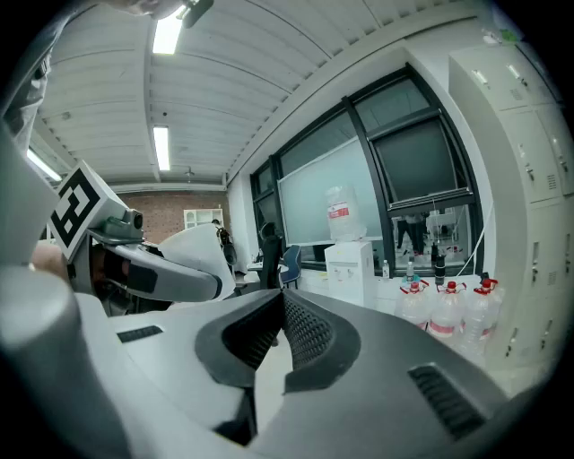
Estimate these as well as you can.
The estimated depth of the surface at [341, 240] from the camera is 101 centimetres.
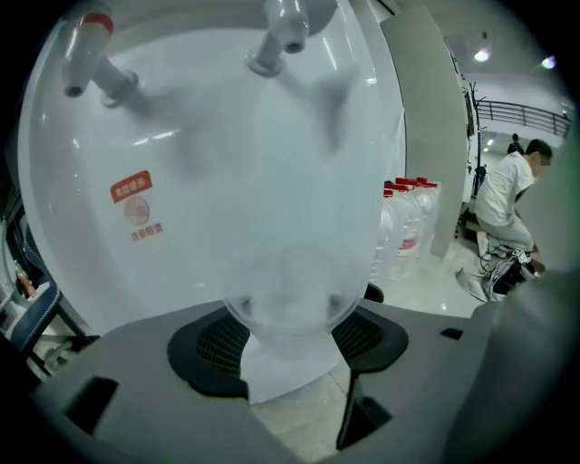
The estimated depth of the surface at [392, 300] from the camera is 51 centimetres.
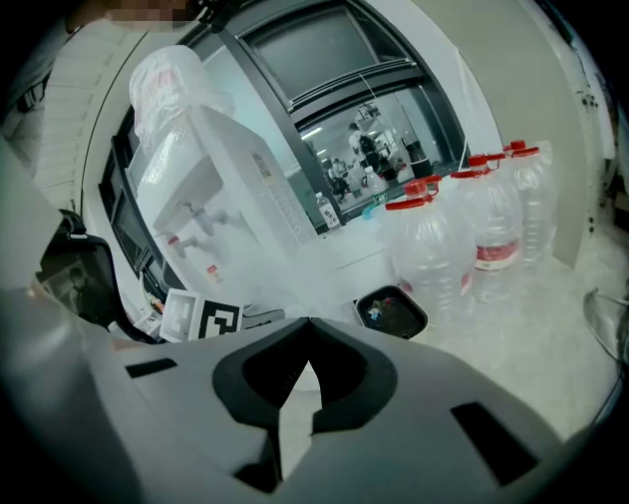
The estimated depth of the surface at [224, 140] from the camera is 18 centimetres.
